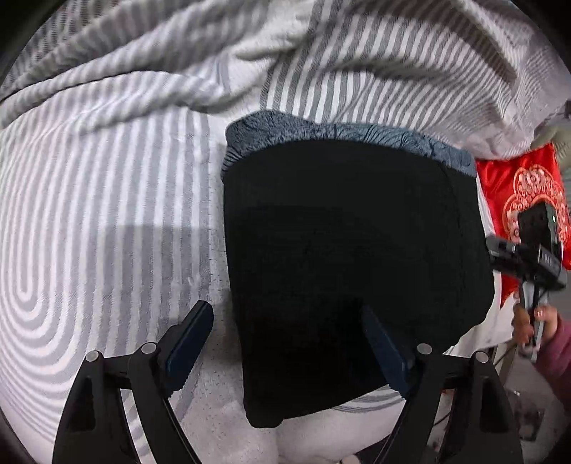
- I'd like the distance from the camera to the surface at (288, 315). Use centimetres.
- Depth: 11.1 cm.
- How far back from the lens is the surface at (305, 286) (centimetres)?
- Depth: 11.3 cm.
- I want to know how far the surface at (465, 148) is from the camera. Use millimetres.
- Depth: 340 mm.
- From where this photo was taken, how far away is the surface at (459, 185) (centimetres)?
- Close to 15.2 cm.
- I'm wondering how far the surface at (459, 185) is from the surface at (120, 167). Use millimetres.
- It's about 280 mm.
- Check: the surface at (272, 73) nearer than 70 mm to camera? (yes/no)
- No.
